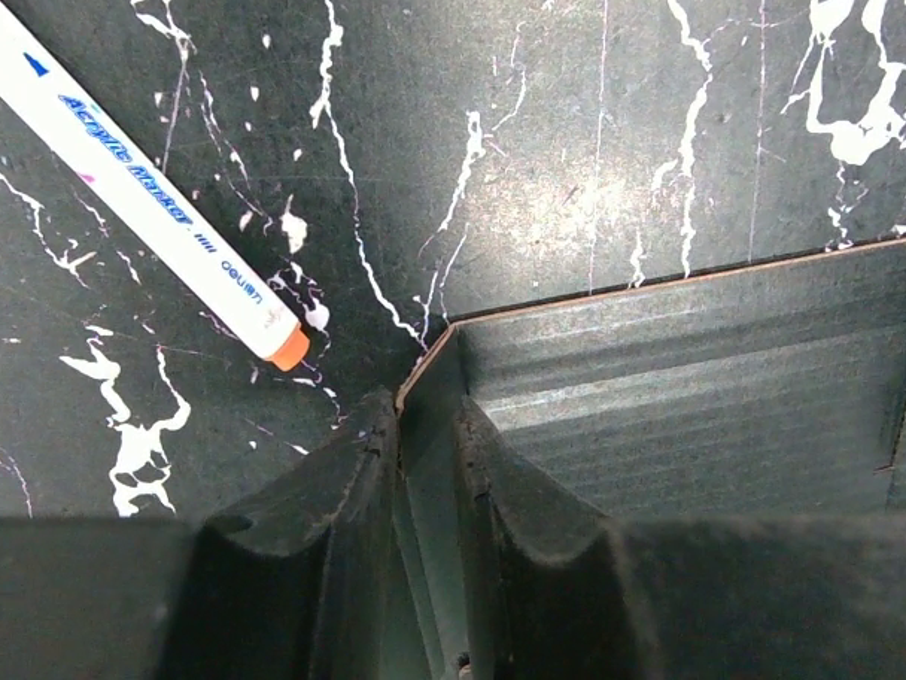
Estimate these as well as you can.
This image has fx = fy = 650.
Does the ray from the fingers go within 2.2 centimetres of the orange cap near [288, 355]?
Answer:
no
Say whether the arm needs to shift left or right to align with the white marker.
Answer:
left
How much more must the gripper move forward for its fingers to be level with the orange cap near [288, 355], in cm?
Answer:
1.1 centimetres
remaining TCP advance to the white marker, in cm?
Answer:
3.4 centimetres
